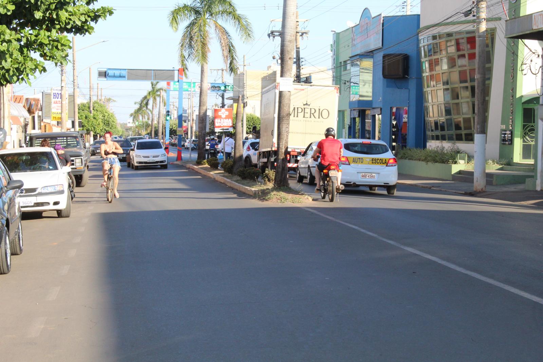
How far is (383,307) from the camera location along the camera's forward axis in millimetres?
5969

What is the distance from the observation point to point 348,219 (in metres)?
12.1

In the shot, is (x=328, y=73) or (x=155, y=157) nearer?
(x=155, y=157)

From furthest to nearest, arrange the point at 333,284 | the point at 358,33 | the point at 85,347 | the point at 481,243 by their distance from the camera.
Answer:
the point at 358,33
the point at 481,243
the point at 333,284
the point at 85,347

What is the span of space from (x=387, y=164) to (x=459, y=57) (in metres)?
13.7

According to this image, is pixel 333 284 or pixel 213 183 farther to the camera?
pixel 213 183

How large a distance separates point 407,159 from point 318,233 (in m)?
21.2

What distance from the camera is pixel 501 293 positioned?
640 centimetres

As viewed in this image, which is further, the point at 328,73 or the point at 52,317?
the point at 328,73

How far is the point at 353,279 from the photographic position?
7.11 meters

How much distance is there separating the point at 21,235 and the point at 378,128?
34.9 meters

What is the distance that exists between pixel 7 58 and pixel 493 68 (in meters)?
21.1

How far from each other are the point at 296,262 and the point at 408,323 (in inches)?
109

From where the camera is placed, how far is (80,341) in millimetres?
5137

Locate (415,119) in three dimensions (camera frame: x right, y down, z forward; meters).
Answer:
(8.44, -3.61, 35.75)

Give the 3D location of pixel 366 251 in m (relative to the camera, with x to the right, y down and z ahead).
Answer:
(1.37, 1.02, 8.84)

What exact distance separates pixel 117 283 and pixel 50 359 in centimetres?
248

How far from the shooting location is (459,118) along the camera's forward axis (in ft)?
96.8

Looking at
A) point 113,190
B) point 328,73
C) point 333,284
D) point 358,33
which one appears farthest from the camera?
point 328,73

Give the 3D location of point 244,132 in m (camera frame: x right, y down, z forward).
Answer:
(-2.53, -4.50, 57.22)

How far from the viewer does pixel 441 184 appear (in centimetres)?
2378

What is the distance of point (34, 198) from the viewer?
12.8 m

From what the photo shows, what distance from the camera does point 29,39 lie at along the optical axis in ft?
41.4
